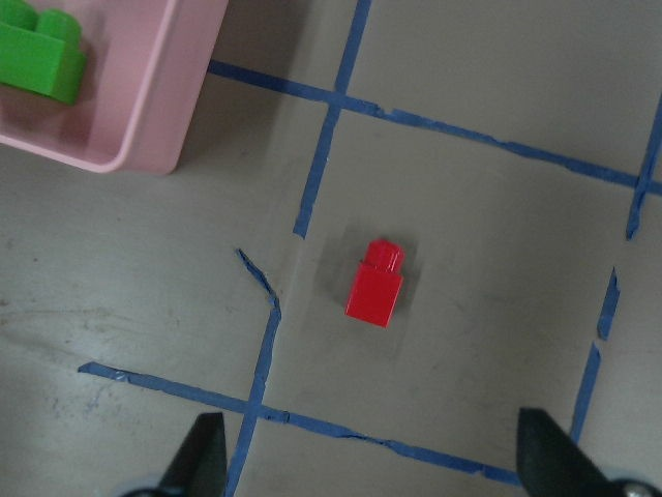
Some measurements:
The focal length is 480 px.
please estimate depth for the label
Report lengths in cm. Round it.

Not visible.

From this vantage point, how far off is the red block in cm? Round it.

33 cm.

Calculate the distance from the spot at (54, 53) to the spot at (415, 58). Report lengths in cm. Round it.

25 cm.

